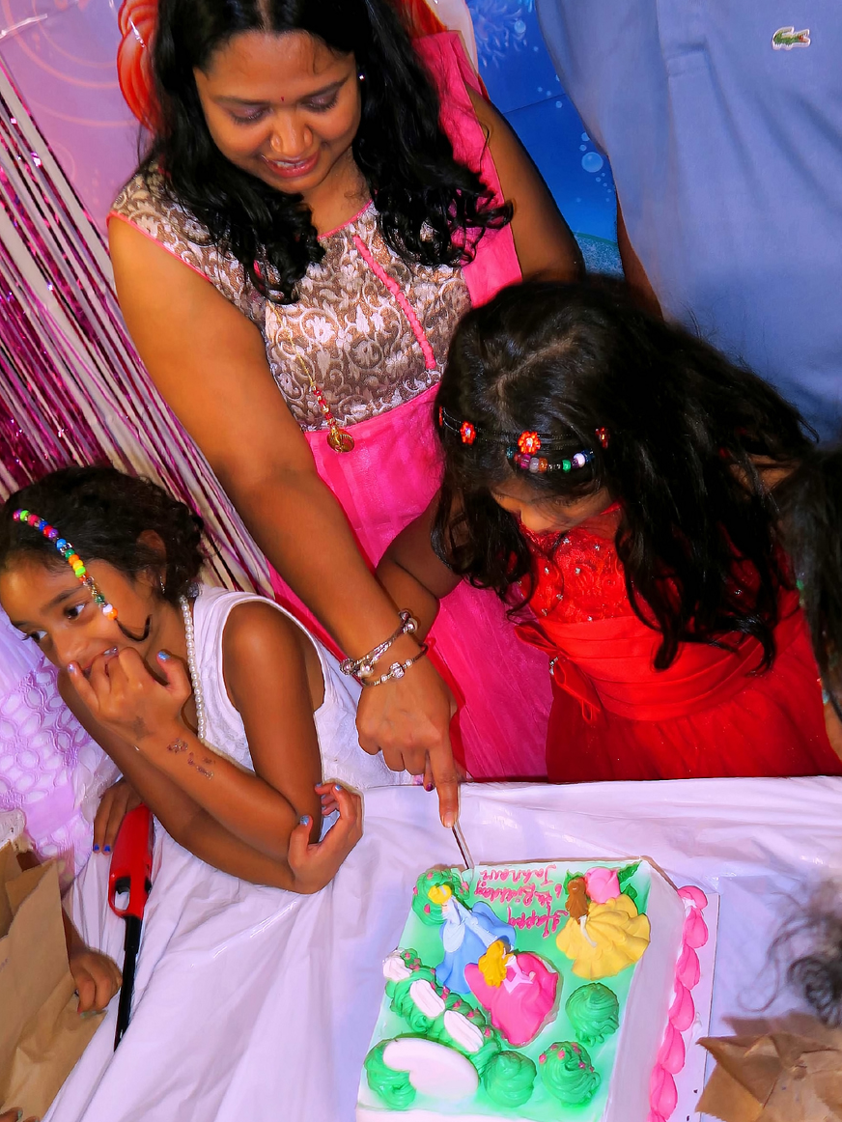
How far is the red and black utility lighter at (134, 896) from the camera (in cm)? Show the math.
Opposite edges: (133, 809), (116, 1048)
Actual size ≈ 28.9 cm
Size in pixels = √((133 − 116)² + (1048 − 809)²) = 240 px
Focal length ≈ 1250 px
Depth = focal length × actual size / size in pixels = 1250 × 28.9 / 240 = 150.5 cm
